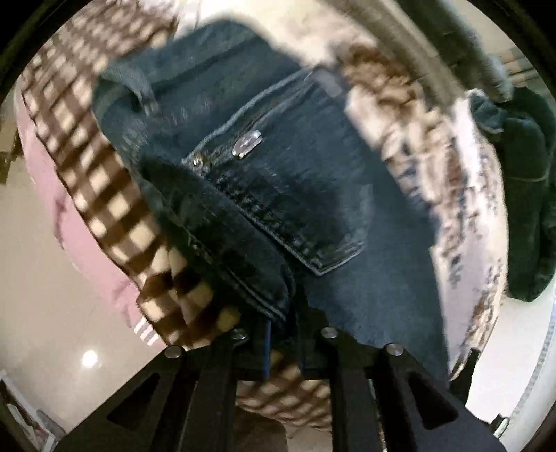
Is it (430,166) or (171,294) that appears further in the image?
(430,166)

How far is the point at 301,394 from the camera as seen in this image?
175mm

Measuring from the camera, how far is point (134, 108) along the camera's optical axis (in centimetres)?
9.7

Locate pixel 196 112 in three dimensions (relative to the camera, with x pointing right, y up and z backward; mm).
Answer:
(-58, 82, -117)

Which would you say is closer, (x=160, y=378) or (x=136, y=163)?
(x=160, y=378)

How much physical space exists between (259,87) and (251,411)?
305mm

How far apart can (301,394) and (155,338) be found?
0.510ft

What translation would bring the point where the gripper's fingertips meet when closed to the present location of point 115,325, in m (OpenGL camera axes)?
(-0.152, -0.049, -0.002)

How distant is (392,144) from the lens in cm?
20.3

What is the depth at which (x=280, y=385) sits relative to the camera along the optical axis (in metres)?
0.166

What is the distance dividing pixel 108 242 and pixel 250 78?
0.159 metres

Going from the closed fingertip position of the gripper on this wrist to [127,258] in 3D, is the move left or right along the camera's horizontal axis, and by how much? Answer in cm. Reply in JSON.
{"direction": "left", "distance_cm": 10.7}

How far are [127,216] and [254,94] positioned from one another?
12.4 centimetres

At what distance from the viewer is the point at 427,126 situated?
0.229 metres

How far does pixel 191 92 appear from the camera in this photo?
115 millimetres

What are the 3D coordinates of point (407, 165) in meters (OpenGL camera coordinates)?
(0.150, 0.081, -0.212)

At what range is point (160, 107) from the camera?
0.107 m

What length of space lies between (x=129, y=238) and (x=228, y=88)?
12.6 cm

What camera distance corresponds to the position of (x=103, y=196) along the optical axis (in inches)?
4.08

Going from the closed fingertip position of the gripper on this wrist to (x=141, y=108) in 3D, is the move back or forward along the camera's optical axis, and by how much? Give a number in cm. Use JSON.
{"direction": "back", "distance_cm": 3.1}

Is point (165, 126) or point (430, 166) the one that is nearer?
point (165, 126)

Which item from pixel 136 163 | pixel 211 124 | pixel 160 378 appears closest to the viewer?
pixel 160 378

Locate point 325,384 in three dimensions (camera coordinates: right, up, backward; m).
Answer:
(0.045, -0.160, -0.179)

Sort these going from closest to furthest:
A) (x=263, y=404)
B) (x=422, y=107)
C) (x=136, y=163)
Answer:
(x=136, y=163) → (x=263, y=404) → (x=422, y=107)

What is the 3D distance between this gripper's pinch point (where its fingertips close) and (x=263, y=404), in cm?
14.9

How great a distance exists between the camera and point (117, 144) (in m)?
0.096

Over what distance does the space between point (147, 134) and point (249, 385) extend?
0.220m
